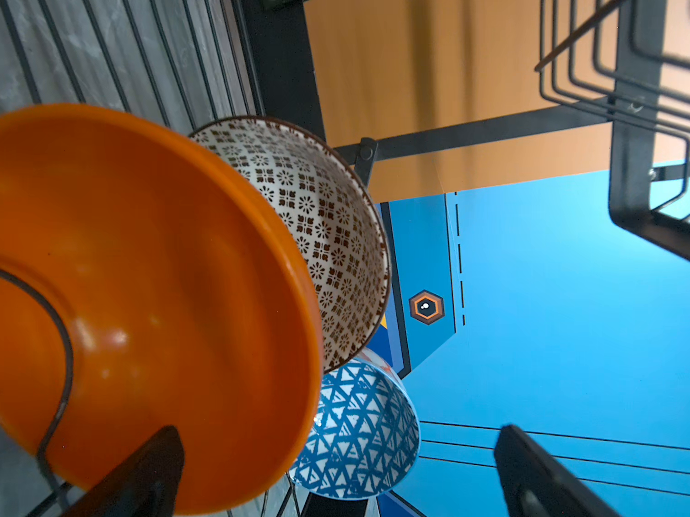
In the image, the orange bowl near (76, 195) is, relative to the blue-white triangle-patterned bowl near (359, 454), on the left.
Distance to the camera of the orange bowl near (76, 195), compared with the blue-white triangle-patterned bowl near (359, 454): closer.
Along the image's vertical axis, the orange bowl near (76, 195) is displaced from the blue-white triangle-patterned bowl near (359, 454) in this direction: up.
